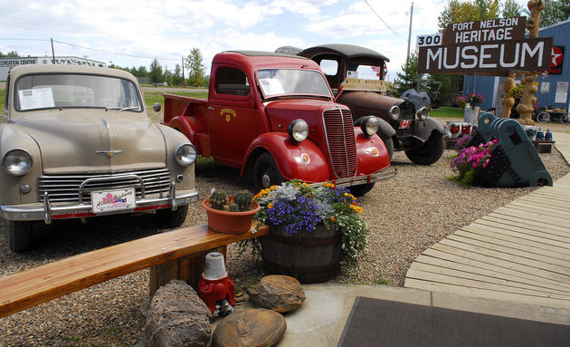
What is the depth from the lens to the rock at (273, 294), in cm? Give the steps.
Edge pixels: (248, 288), (303, 303)
Physical span parallel to the image plane ≈ 37.9 cm
Span in the image = √((303 - 248)² + (303 - 288)²) = 57 px
Focal length ≈ 420 px
Depth = focal length · physical span / span in the image = 420 · 37.9 / 57 = 279.3 cm
